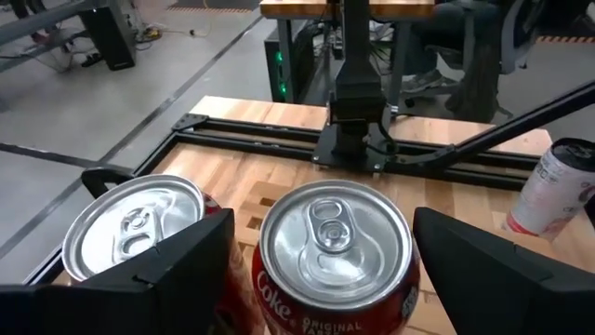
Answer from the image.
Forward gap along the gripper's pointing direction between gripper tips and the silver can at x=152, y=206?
The forward offset of the silver can at x=152, y=206 from the gripper's fingertips along the gripper's pointing direction is 1.1 cm.
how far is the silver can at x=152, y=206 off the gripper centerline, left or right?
Lining my fingers up with the silver can at x=152, y=206 takes a sideways move of 6.9 cm to the left.
